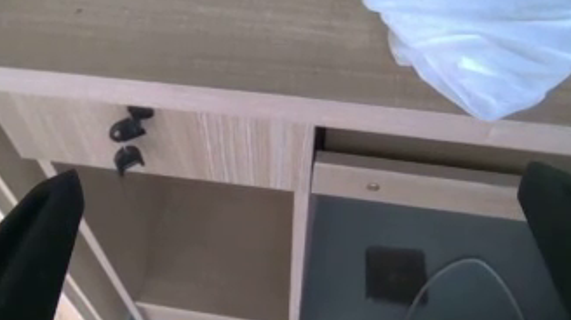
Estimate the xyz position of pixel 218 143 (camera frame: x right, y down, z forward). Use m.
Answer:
(-0.057, -0.013, 0.485)

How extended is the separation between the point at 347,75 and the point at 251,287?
587mm

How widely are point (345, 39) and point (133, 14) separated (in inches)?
6.56

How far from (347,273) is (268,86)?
0.73 metres

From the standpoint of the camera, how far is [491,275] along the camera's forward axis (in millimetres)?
1091

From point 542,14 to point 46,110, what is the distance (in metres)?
0.38

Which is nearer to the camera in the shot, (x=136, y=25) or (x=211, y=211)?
(x=136, y=25)

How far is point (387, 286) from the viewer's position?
42.20 inches

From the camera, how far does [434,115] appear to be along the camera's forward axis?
16.39 inches

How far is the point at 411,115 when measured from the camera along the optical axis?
0.42 meters

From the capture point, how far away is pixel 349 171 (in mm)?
502

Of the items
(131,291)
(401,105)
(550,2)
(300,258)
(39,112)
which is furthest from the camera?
(131,291)

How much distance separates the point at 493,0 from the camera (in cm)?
36.6

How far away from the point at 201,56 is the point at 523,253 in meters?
0.91

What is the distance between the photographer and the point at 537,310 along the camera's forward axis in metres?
1.05

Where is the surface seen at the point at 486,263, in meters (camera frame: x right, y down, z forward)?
(0.383, 0.200, 1.103)

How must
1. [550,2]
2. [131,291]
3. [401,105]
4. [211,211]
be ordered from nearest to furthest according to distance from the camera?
[550,2], [401,105], [131,291], [211,211]

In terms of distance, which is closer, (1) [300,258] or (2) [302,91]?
(2) [302,91]

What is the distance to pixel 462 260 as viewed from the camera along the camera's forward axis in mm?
1107

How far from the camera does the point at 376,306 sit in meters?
1.05

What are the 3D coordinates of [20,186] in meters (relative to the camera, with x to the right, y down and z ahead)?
(-0.286, 0.029, 0.595)

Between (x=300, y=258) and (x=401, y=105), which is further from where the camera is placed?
(x=300, y=258)

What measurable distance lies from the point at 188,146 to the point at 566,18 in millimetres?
295
